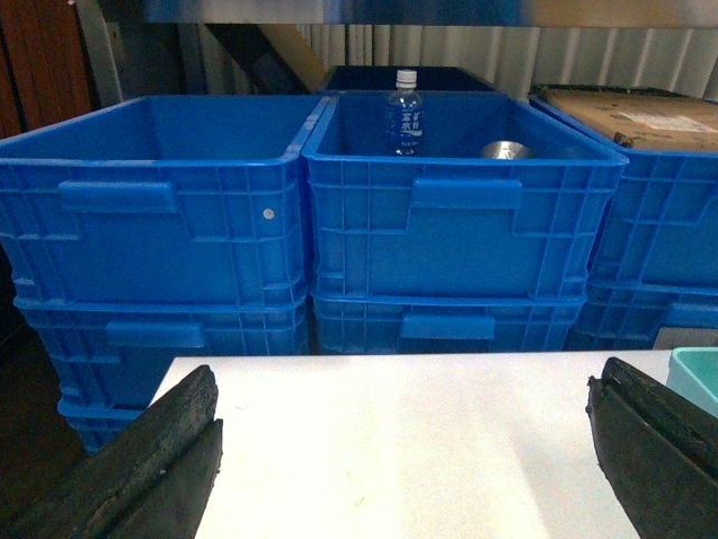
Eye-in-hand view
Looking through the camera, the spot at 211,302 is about 48.1 cm away.
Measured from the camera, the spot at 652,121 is 64.2 cm away.
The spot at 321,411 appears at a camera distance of 43.2 cm.
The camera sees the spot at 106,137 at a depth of 63.6 cm.
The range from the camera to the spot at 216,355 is 51.3 cm.
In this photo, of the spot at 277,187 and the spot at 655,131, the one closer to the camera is the spot at 277,187.
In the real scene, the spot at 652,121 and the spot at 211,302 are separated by 64.5 cm, point to point.
